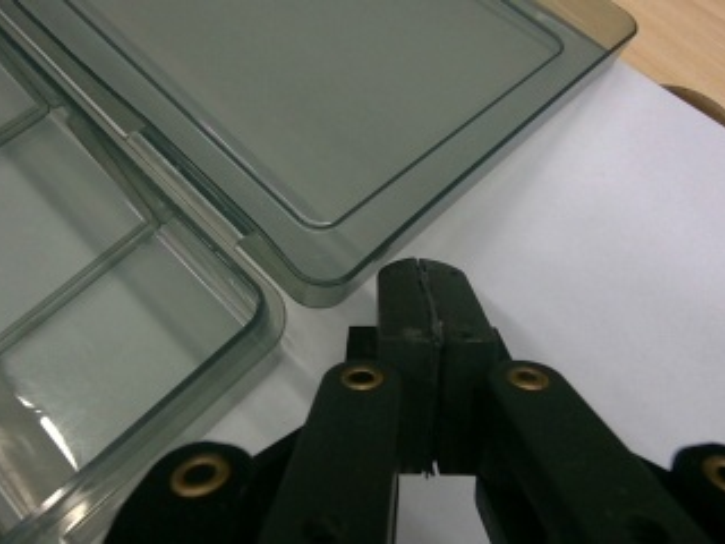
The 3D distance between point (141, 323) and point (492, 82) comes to 11.7 centimeters.
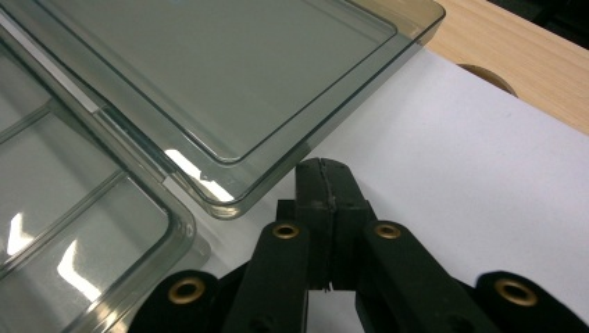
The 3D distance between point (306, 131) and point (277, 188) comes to 2.2 centimeters.
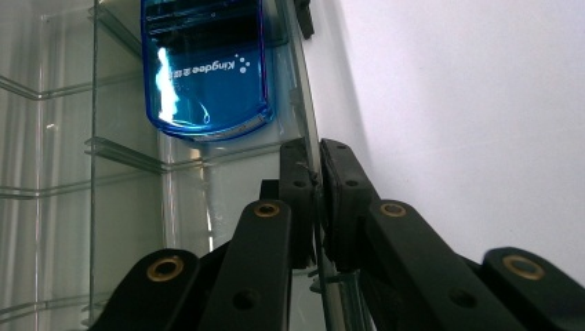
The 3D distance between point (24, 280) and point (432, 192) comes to 17.3 centimeters.
